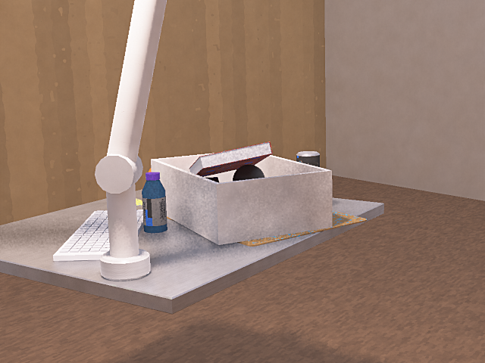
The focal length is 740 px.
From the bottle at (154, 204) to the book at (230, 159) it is 0.18 meters.
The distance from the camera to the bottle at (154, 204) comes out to 1.53 meters.
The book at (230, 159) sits 1.53 meters from the camera.
